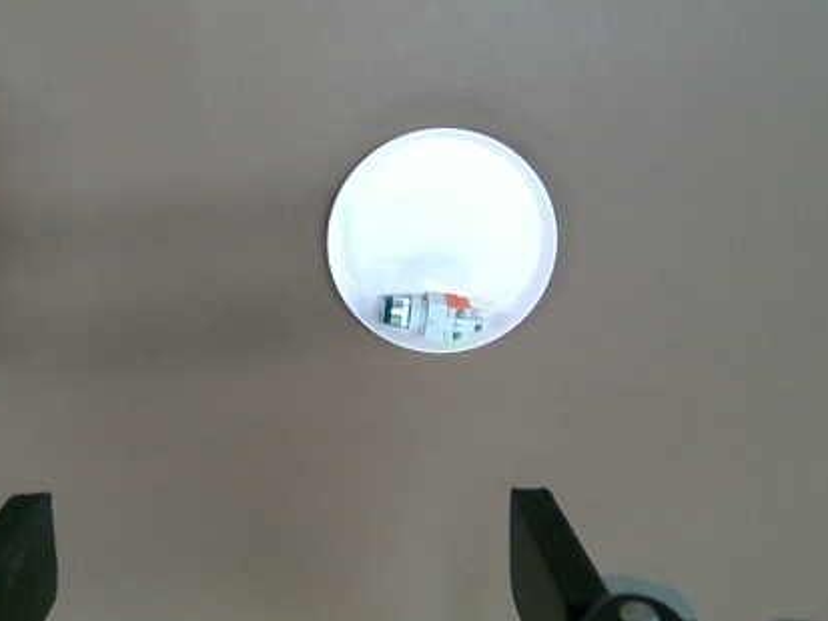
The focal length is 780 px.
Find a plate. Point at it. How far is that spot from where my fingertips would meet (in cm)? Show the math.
Where the fingertips would meet: pixel (282, 505), depth ≈ 16.4 cm
Plate: pixel (442, 211), depth ≈ 63.2 cm
Forward = object depth − fingertip depth = 63.2 − 16.4 = 46.8 cm
Right of the fingertips ≈ 9.9 cm
Down from the fingertips ≈ -7.0 cm
Straight-line distance = √(forward² + right² + down²) = √(46.8² + 9.9² + (-7.0)²) = 48.3 cm
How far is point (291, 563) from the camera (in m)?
0.697
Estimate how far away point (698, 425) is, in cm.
66.0
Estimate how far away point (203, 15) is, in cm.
61.9
